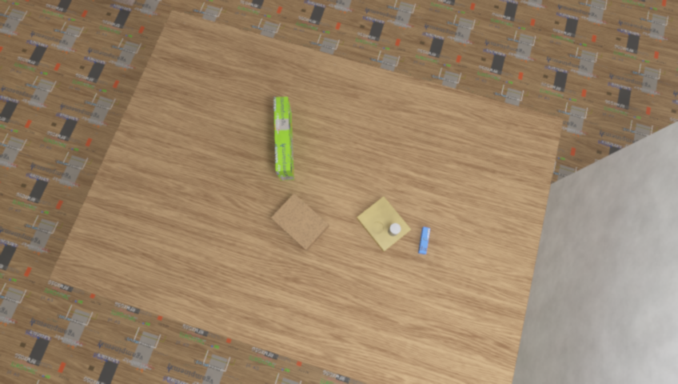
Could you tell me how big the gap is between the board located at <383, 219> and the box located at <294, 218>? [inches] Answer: 2.4 inches.
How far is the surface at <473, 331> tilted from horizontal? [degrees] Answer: 0 degrees.
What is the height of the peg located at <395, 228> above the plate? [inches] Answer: 1.5 inches.
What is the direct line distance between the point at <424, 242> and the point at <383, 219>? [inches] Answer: 3.8 inches.
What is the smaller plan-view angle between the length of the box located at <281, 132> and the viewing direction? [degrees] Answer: 5 degrees.
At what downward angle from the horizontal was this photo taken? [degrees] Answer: 77 degrees.
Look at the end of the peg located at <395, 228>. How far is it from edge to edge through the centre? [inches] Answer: 0.8 inches.
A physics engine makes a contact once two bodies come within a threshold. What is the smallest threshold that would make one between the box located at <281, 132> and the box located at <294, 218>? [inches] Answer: 1.5 inches.
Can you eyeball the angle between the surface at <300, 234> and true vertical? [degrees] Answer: 90 degrees.
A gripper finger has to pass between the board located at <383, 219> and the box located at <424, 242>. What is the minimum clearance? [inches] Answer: 0.9 inches.
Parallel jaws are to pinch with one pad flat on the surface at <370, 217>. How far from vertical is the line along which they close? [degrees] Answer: 0 degrees.
